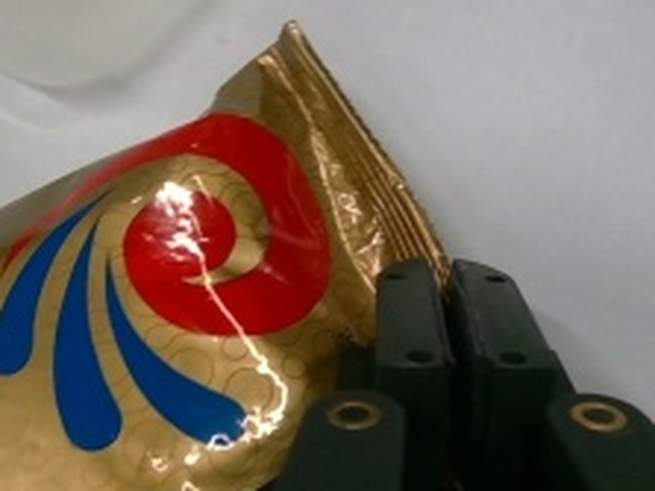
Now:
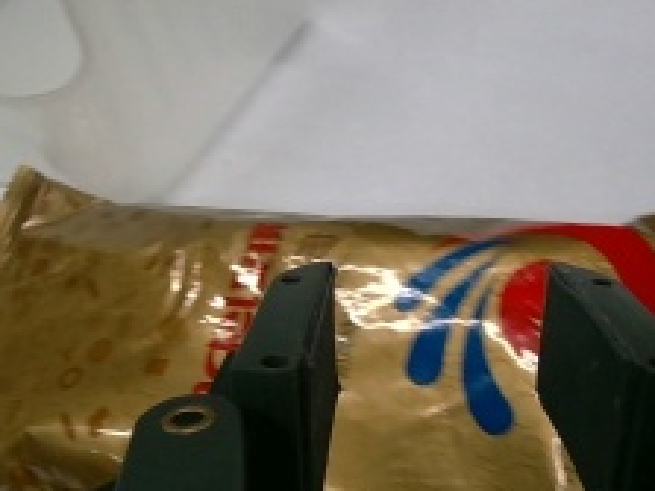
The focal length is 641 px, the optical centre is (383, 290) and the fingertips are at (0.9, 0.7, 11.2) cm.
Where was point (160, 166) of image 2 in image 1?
[126, 38]
